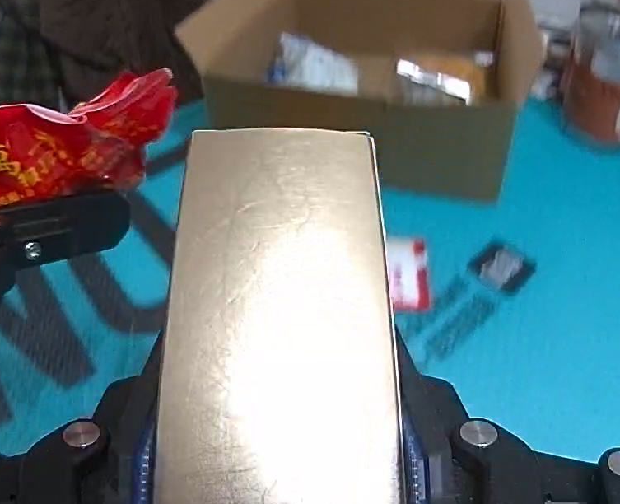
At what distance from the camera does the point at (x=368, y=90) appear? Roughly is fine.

49 centimetres from the camera.

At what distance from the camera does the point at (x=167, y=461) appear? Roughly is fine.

8 centimetres from the camera.

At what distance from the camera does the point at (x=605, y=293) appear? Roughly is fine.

30 centimetres from the camera.

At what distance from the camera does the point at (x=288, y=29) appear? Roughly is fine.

51 centimetres from the camera.

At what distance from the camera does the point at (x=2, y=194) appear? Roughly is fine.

11 centimetres from the camera.

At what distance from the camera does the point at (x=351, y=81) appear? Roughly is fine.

43 centimetres from the camera.

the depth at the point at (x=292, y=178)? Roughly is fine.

11 centimetres or so.

